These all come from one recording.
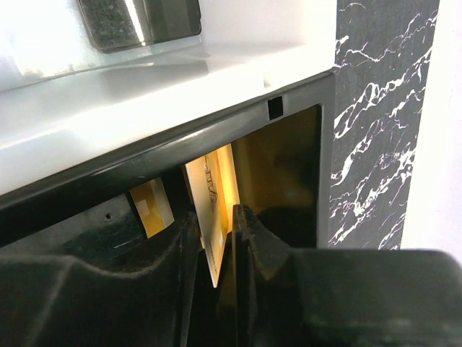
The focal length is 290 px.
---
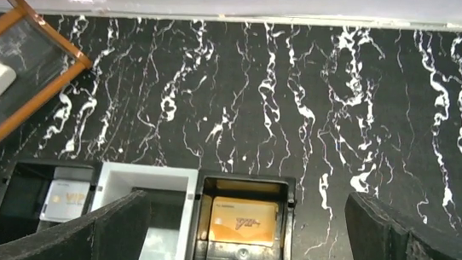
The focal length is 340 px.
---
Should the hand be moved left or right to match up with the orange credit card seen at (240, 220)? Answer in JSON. {"result": "left"}
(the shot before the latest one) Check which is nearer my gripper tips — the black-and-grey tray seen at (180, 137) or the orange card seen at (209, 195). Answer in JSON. {"result": "orange card"}
